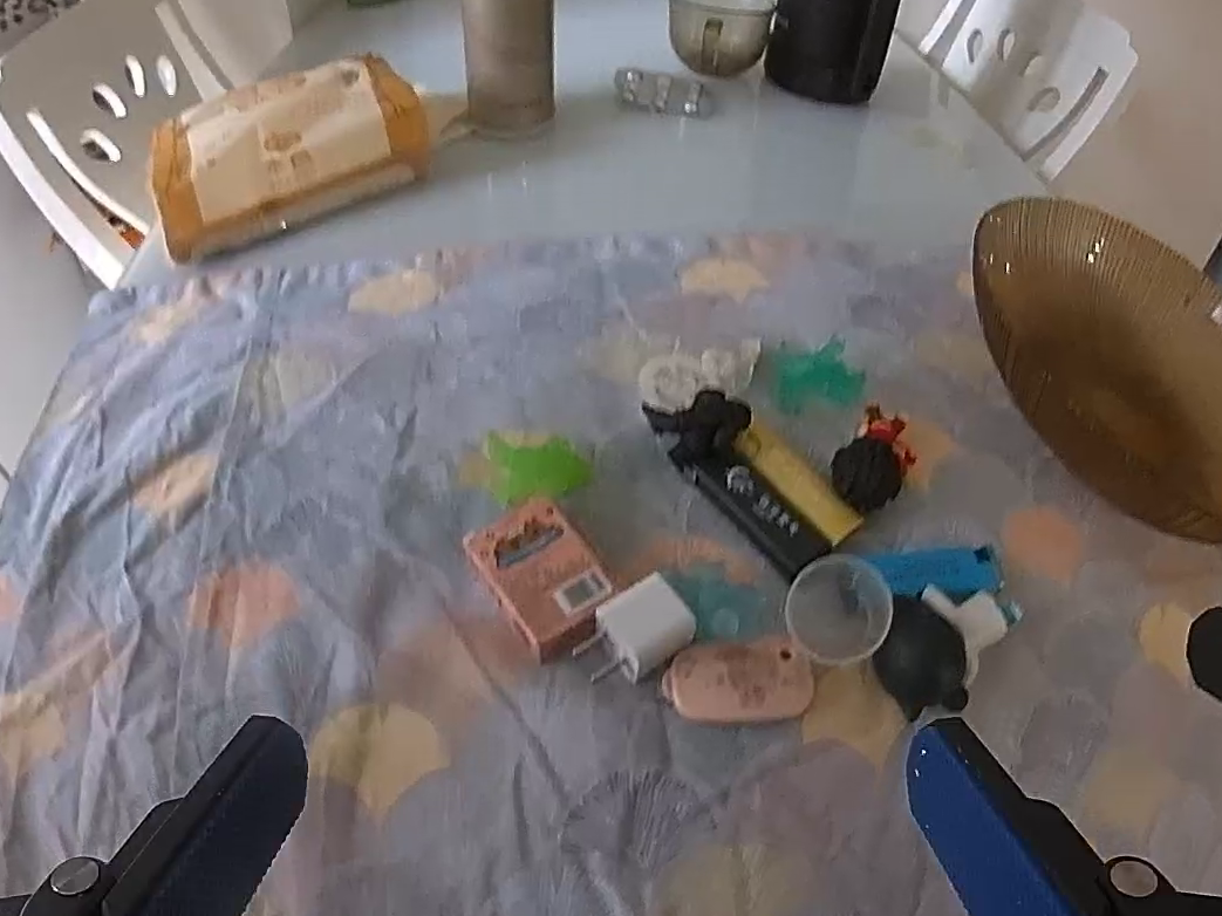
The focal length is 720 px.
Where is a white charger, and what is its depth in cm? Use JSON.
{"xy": [643, 636], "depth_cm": 25.9}
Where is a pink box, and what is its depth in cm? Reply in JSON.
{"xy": [534, 573], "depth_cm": 27.8}
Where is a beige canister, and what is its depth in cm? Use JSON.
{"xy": [505, 14], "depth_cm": 41.9}
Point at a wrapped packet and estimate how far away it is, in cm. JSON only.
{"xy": [292, 147], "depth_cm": 39.4}
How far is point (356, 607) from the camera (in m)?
0.284
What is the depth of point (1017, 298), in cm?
39.0
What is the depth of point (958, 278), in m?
0.428
